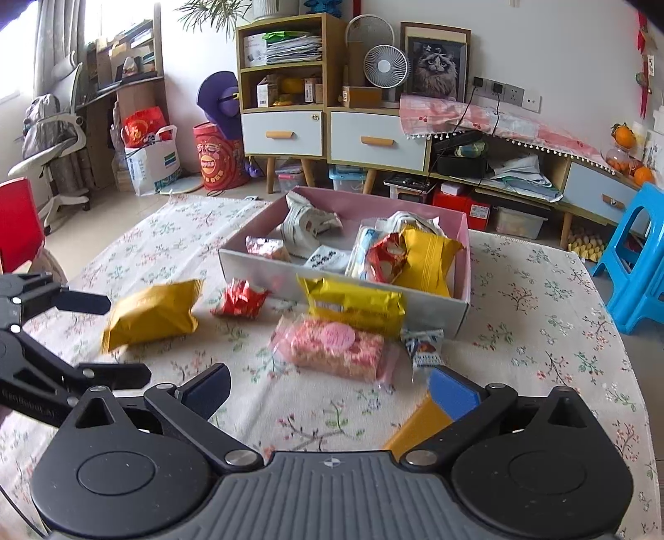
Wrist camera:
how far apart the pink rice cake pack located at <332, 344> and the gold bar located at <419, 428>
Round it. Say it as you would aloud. Nine centimetres.
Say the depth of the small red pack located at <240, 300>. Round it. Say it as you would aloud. Twenty-seven centimetres.
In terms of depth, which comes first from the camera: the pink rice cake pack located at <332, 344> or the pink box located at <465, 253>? The pink rice cake pack.
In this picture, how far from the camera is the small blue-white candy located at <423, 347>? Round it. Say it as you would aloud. Twenty-four centimetres.
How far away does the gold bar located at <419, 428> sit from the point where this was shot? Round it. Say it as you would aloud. Nineteen centimetres.
